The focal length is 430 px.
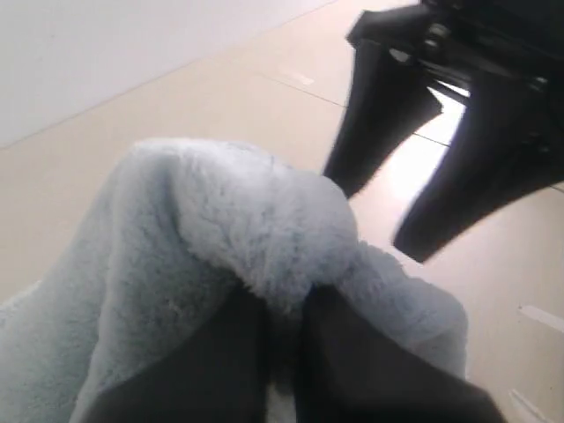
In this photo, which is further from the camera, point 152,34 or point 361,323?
point 152,34

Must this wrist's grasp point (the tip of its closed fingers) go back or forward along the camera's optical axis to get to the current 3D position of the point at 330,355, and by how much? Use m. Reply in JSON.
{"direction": "back", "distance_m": 0.051}

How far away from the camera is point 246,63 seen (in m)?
0.87

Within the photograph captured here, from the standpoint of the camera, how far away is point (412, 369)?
0.06m

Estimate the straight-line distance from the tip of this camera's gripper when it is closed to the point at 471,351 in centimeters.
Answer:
37.6

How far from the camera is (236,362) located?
0.216 feet

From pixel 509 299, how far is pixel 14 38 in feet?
2.12

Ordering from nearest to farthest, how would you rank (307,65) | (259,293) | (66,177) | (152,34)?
1. (259,293)
2. (66,177)
3. (152,34)
4. (307,65)

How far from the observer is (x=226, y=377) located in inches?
2.38

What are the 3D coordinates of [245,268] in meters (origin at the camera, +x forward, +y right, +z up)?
(0.101, -0.008, -0.018)

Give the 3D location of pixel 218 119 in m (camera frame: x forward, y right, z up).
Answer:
(0.694, -0.098, 0.116)

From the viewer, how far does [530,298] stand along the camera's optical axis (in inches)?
19.27

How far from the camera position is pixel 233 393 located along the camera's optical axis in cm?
5.5

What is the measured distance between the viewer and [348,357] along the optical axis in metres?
0.07

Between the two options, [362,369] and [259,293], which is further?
[259,293]

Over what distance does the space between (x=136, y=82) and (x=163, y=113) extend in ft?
0.29

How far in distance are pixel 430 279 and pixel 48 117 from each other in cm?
54.6

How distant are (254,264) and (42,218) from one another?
46.1 cm

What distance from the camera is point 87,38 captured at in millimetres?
612

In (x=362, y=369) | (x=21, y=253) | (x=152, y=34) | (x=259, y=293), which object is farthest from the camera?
(x=152, y=34)

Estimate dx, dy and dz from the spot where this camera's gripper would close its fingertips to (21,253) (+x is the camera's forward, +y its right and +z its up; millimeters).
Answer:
(322, -263, -30)

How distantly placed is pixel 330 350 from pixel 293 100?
2.401 feet

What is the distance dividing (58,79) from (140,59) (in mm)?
150

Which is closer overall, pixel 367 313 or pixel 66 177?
pixel 367 313

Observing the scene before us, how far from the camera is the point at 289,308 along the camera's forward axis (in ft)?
0.32

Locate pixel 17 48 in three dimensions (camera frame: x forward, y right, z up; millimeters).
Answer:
(532, -319, 173)

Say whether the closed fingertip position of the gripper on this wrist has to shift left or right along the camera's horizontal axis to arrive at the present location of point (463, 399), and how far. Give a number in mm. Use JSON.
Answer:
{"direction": "right", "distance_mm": 21}
